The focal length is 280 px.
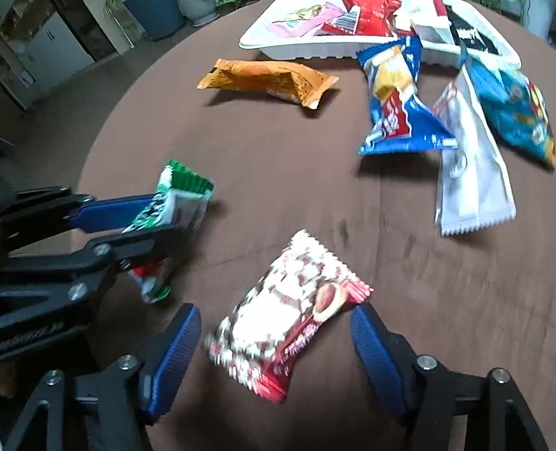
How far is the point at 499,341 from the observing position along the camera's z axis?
0.291 ft

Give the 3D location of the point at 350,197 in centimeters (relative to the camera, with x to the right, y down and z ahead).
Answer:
(3.9, -1.5, 14.7)

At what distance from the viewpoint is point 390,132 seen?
13.9cm

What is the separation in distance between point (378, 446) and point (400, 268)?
83mm

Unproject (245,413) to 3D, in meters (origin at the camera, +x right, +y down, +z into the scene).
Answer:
(-0.015, 0.084, 0.103)

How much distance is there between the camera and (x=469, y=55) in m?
0.126

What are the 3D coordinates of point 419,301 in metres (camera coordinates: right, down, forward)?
(0.064, 0.034, 0.110)

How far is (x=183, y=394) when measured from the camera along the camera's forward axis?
0.372 ft

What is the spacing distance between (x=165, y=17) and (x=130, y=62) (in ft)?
1.666

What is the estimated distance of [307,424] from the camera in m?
0.096

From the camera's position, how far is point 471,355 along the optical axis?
9.1cm

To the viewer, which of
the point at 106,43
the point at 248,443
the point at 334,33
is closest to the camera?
the point at 248,443

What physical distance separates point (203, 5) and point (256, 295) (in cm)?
238.8

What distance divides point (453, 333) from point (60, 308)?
0.520 feet

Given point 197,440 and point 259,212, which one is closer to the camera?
point 197,440

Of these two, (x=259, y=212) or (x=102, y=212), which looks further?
(x=259, y=212)

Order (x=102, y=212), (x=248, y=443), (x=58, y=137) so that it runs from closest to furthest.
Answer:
(x=248, y=443) < (x=102, y=212) < (x=58, y=137)

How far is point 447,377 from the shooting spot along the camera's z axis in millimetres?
60

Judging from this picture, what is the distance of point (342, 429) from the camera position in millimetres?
91

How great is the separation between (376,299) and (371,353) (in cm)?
3.4

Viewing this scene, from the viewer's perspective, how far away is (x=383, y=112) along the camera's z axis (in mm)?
147

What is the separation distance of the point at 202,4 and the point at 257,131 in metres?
2.267
